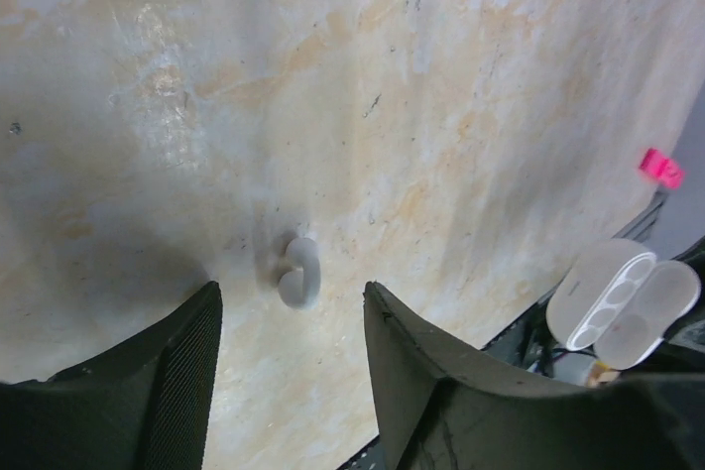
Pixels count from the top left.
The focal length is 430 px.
Operator: To grasp the white earbud, what opening width is needed in millimetres?
Robot: About 14 mm.
Operator: Give me a length estimate for the white earbud. Use millimetres.
Robot: About 27 mm.
